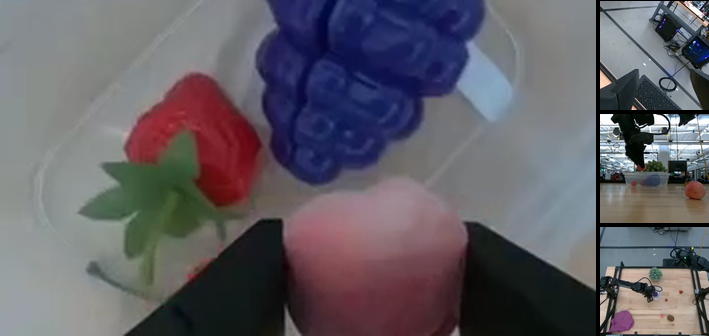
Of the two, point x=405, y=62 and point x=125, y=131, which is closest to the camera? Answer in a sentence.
Looking at point x=405, y=62 and point x=125, y=131, the camera sits closer to point x=405, y=62.

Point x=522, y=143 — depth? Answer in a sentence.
The z-distance from the camera to point x=522, y=143 is 17.9 cm.

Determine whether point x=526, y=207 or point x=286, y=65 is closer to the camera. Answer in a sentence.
Looking at point x=526, y=207 and point x=286, y=65, what sits nearer the lens is point x=286, y=65.

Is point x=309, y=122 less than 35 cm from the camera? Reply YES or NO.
YES.

